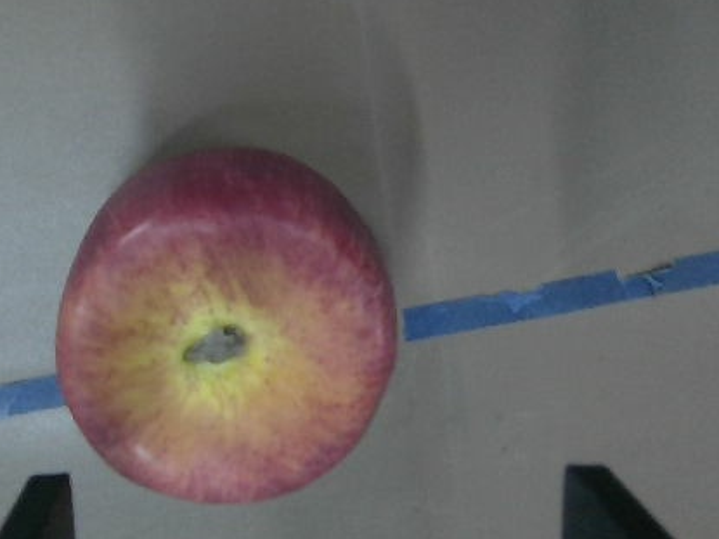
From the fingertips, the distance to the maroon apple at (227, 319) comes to 4 centimeters.
